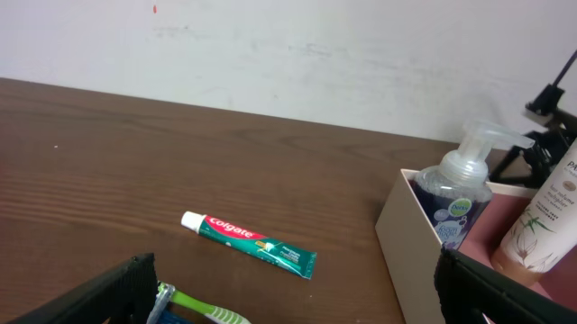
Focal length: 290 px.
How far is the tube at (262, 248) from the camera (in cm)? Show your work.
Physical size: about 14.6 cm
Edge pixels: (181, 220), (313, 266)
Size in pixels = sqrt((313 - 181)^2 + (266 - 220)^2) = 140 px
Depth = focal length * physical size / size in pixels = 290 * 14.6 / 140 = 30.2 cm
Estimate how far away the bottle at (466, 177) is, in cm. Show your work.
Physical size: about 6.2 cm
Edge pixels: (442, 160), (491, 195)
Size in pixels = sqrt((491 - 442)^2 + (195 - 160)^2) = 60 px
Depth = focal length * physical size / size in pixels = 290 * 6.2 / 60 = 30.0 cm
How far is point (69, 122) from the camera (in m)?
0.457
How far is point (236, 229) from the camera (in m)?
0.308
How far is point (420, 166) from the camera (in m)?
0.538
